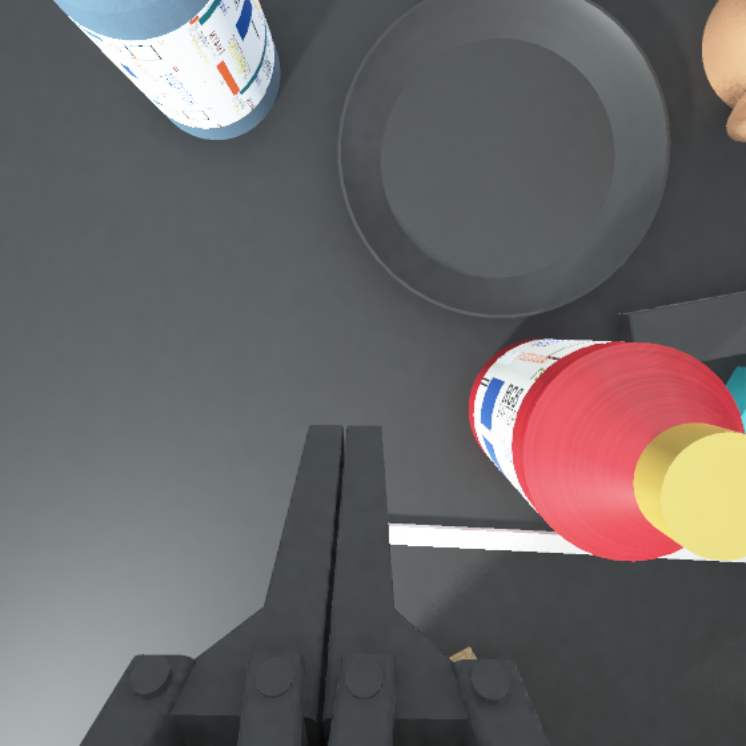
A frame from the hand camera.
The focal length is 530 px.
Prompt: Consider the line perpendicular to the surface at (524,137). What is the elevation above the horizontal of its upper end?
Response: 90 deg

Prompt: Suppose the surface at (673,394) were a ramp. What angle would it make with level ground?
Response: 53 deg

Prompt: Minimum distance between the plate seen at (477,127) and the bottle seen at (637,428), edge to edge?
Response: 1.2 cm

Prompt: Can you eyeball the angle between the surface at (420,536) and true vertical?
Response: 90 deg

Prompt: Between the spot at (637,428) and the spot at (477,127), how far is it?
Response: 17.3 cm

